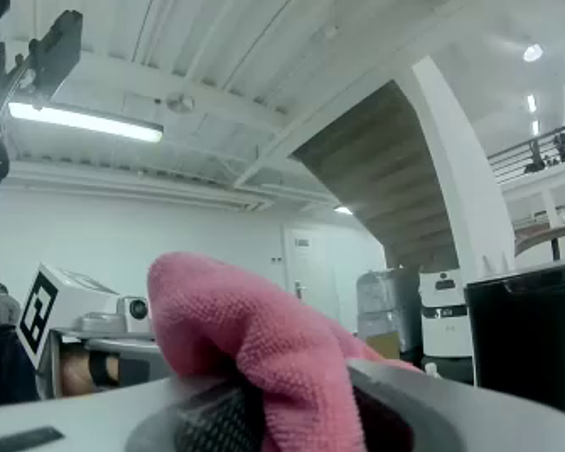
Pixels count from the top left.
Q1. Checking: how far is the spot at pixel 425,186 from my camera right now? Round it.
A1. 2.5 m

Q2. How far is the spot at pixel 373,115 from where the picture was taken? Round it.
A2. 2.1 m

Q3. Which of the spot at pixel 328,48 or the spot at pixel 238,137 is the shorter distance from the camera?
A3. the spot at pixel 328,48

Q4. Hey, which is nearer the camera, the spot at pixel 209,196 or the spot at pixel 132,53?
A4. the spot at pixel 132,53

